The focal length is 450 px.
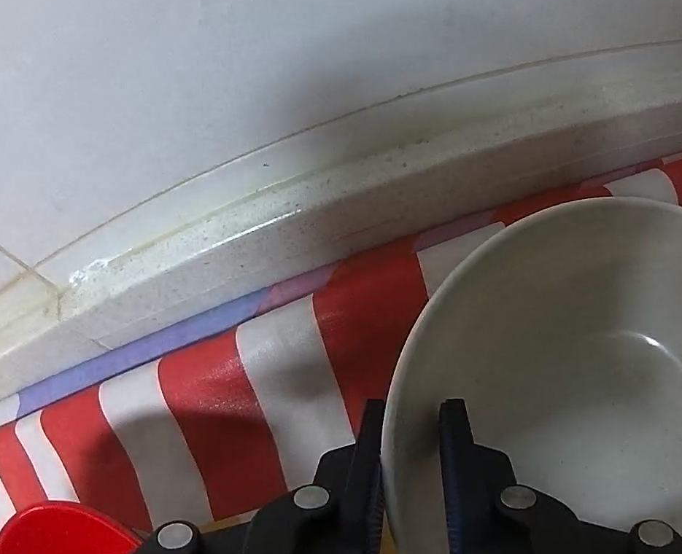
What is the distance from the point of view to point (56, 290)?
0.518 feet

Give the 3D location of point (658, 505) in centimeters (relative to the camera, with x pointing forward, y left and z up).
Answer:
(10.2, -9.8, -7.3)

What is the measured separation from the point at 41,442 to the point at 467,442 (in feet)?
0.613

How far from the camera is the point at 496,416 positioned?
122mm

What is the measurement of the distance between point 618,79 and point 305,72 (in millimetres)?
113

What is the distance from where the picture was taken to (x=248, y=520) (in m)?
0.141

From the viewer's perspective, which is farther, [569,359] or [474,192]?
[474,192]

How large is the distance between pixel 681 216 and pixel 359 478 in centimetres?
10.8

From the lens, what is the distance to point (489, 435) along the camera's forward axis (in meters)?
0.121

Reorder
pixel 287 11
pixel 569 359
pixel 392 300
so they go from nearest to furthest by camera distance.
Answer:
pixel 287 11 → pixel 569 359 → pixel 392 300

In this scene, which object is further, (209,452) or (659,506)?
(209,452)

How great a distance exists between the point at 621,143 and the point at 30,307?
24.7 cm

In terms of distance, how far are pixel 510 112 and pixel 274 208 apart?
8.6 centimetres

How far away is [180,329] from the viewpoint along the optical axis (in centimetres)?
16.8

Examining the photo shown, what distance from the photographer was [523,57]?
12.5 centimetres

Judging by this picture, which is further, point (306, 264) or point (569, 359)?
point (306, 264)

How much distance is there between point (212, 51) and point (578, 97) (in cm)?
12.2

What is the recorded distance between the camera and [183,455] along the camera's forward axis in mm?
152

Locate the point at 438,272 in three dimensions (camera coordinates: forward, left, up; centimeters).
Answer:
(14.5, -3.2, 0.1)

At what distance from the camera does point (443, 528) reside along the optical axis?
0.092m

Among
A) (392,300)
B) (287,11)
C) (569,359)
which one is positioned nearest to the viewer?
(287,11)

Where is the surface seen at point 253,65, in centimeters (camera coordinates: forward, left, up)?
(11.0, 2.5, 5.7)

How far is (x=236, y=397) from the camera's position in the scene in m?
0.151
